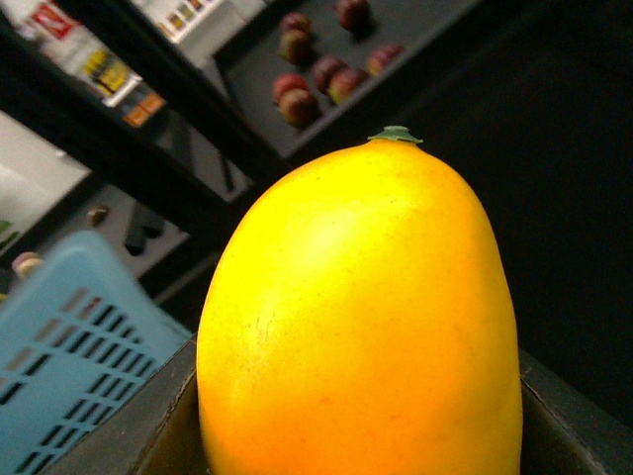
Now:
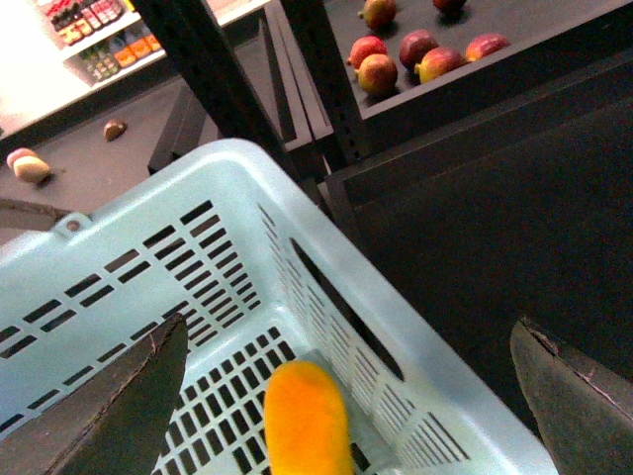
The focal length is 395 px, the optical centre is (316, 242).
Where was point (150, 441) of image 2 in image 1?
on the gripper
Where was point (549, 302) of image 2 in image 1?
hidden
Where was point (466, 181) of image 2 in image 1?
hidden
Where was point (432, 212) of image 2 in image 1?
hidden
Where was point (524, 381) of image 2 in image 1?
on the gripper
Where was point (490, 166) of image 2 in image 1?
hidden
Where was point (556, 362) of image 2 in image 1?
on the gripper
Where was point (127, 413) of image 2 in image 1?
on the gripper
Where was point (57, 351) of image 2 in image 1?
out of view
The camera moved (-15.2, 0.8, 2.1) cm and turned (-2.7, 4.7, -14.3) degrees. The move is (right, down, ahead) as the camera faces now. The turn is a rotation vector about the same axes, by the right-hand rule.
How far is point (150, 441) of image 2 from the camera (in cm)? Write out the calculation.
Match in image 1: it moves with the camera, so can't triangulate
Depth by eye ≈ 8.2 cm
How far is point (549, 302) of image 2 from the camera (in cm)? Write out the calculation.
Match in image 1: hidden, so can't triangulate
Depth by eye ≈ 46.7 cm
